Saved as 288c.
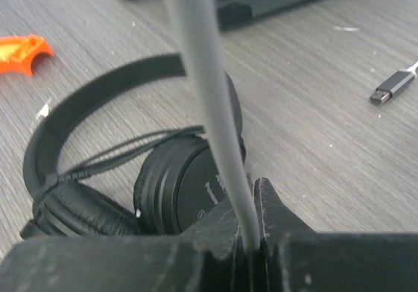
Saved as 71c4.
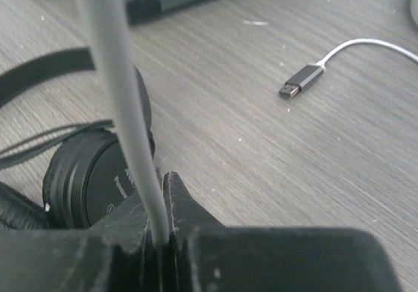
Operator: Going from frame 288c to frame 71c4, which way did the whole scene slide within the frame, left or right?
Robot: left
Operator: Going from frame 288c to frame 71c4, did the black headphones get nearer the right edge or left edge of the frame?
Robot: left edge
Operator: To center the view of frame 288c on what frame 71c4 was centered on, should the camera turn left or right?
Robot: right
